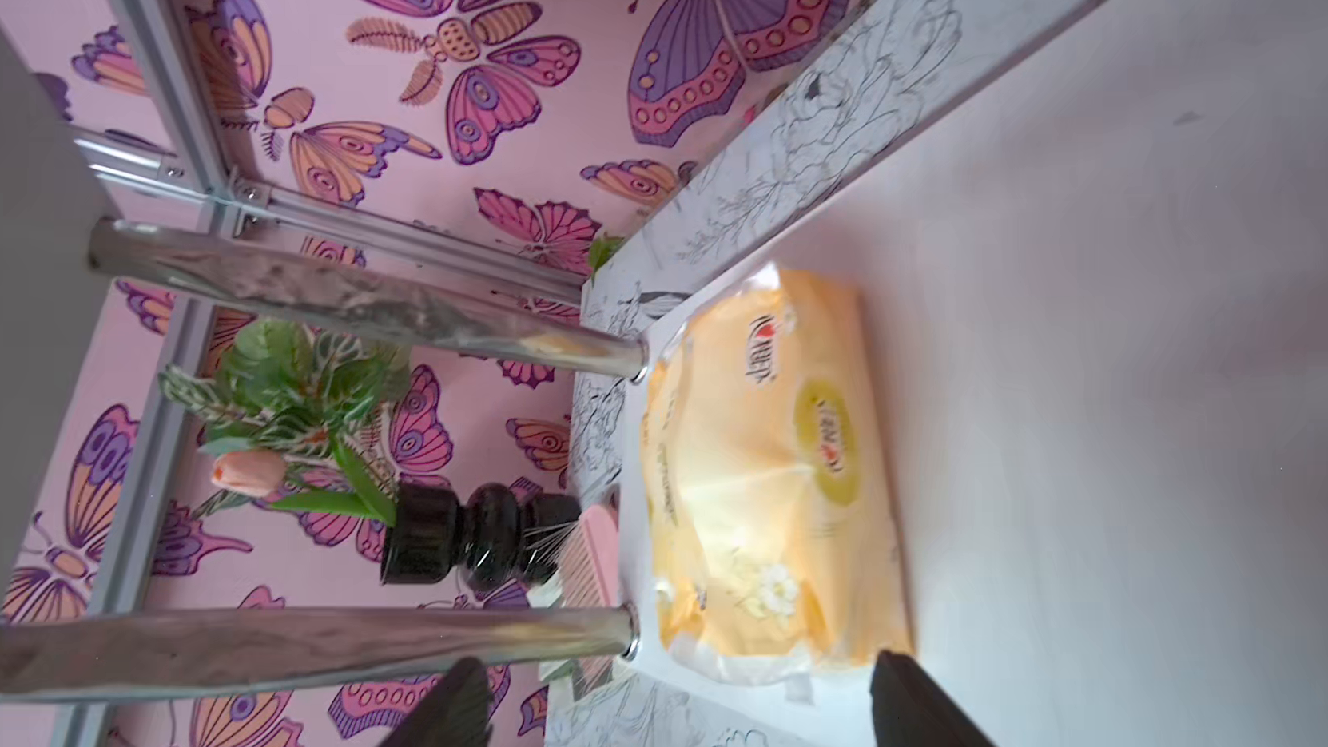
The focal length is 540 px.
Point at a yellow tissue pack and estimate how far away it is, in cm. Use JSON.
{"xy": [776, 556], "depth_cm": 17.6}
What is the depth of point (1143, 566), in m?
0.124
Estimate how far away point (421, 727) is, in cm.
7.6
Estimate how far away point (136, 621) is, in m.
0.220
